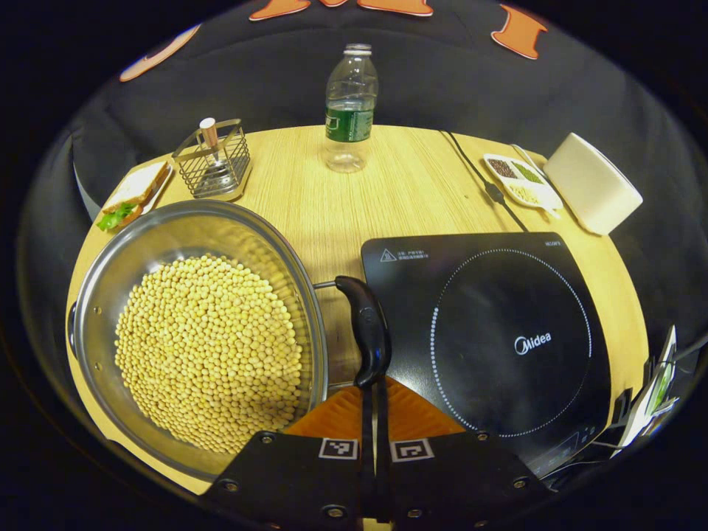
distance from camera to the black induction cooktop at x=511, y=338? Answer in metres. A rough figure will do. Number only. 0.14
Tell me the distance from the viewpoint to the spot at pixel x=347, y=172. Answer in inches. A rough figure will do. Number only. 12
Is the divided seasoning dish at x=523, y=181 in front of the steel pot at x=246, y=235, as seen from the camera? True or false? False
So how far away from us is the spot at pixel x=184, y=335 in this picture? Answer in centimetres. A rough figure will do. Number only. 17
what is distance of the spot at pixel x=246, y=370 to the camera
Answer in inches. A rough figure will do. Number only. 6
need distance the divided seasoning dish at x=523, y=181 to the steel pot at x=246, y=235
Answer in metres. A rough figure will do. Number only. 0.43
